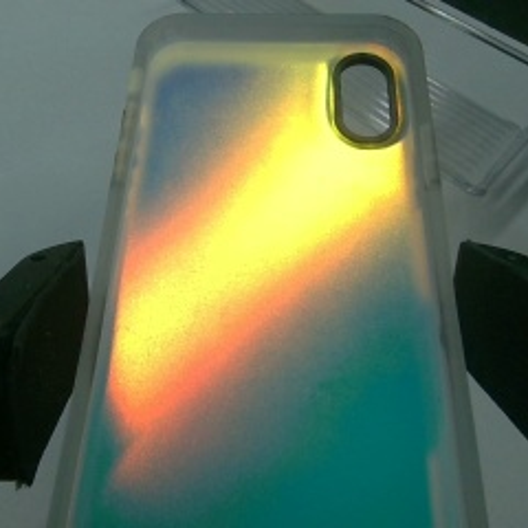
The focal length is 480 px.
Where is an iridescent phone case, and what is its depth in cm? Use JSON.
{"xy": [269, 403], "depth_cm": 8.0}
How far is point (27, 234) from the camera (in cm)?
19.7
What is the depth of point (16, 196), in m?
0.208
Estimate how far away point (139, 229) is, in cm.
9.5
